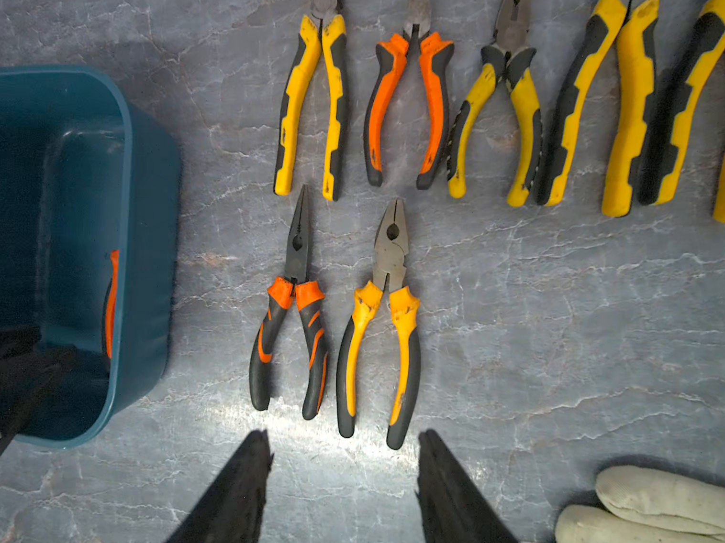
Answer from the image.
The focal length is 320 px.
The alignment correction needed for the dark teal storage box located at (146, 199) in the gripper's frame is 13.9 centimeters left and 2.7 centimeters up.
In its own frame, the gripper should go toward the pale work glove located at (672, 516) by 20.7 centimeters right and 13.1 centimeters down.
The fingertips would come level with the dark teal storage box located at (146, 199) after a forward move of 16.1 centimeters.
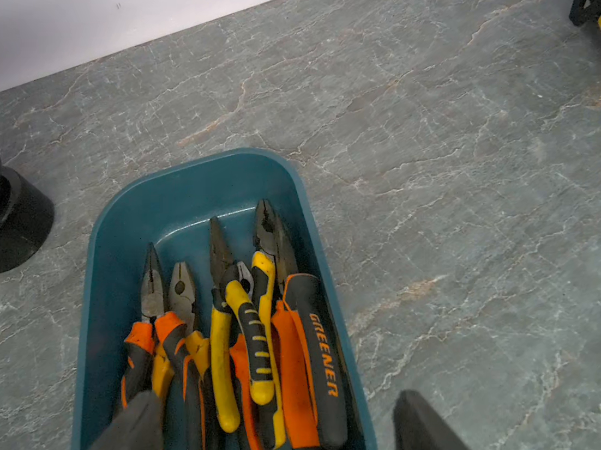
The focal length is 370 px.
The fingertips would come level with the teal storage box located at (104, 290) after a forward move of 15.0 centimeters.
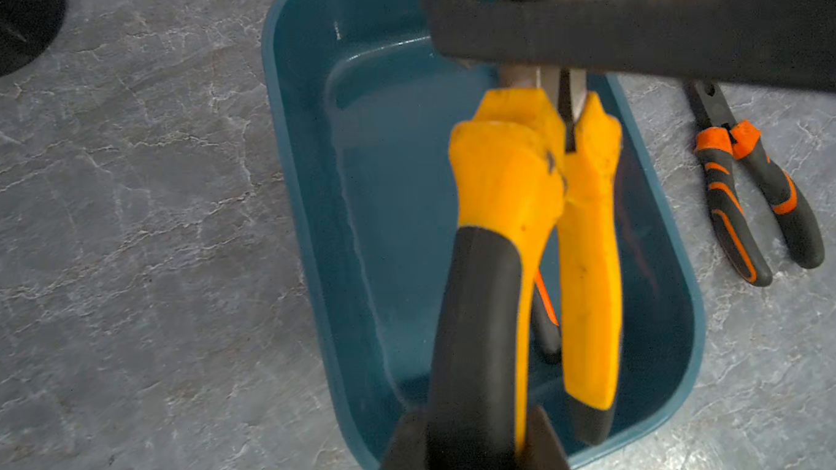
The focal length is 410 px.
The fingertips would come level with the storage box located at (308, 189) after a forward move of 10.9 centimeters.
